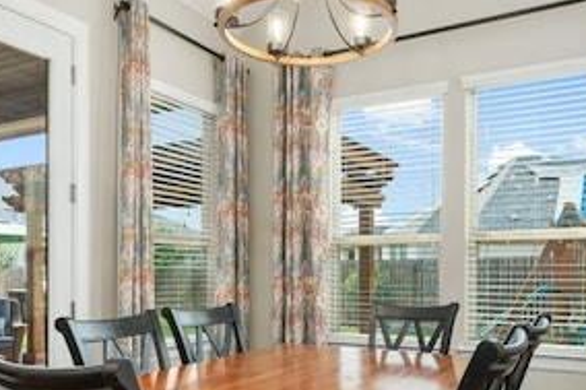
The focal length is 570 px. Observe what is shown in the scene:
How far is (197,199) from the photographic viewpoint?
4.45m

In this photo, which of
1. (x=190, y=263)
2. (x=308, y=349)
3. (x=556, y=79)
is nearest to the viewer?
(x=308, y=349)

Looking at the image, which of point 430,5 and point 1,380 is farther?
point 430,5

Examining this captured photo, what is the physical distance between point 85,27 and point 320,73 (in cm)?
162

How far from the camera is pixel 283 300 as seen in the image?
4.28 m

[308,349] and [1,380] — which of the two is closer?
[1,380]

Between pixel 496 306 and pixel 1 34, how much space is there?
3277mm

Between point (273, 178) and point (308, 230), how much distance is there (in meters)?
0.50

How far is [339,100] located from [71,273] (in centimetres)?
229

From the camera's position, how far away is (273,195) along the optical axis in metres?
4.40

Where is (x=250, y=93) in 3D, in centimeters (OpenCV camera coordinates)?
(-33, -78, 476)

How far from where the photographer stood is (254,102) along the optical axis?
4757 millimetres

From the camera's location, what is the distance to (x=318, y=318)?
413 centimetres

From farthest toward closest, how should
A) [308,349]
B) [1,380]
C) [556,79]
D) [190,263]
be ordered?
[190,263], [556,79], [308,349], [1,380]

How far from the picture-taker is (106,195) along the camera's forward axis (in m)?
3.62

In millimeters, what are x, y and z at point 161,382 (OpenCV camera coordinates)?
(-447, 649, 1911)

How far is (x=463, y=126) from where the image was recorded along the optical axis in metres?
3.93

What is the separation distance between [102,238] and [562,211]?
2.89 m

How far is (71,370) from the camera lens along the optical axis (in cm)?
106

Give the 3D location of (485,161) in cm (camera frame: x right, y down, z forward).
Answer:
(131, -20, 387)

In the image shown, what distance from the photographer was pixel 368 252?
427cm

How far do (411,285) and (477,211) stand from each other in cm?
70
